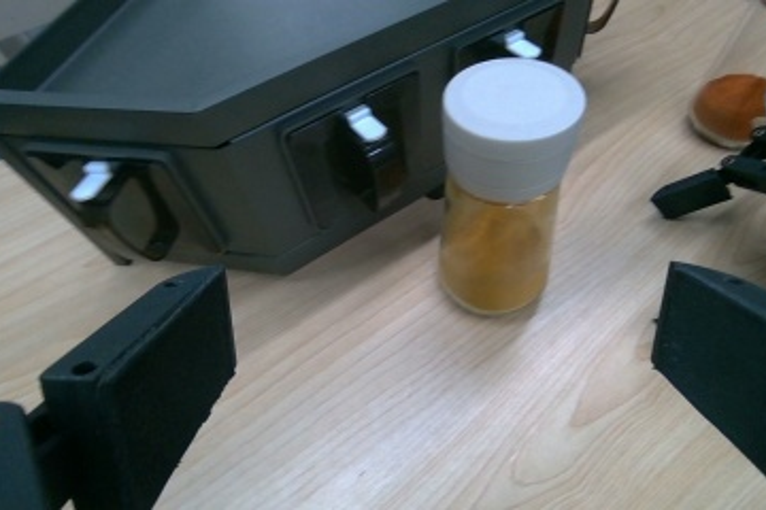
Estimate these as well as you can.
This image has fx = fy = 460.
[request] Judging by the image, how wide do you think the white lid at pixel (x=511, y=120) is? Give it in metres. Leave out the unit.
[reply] 0.049
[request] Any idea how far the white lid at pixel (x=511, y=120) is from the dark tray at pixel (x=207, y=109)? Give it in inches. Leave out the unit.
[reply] 4.8
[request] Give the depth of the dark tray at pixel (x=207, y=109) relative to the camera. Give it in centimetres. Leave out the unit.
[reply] 18.9
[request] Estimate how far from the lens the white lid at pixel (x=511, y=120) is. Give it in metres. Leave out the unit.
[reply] 0.167
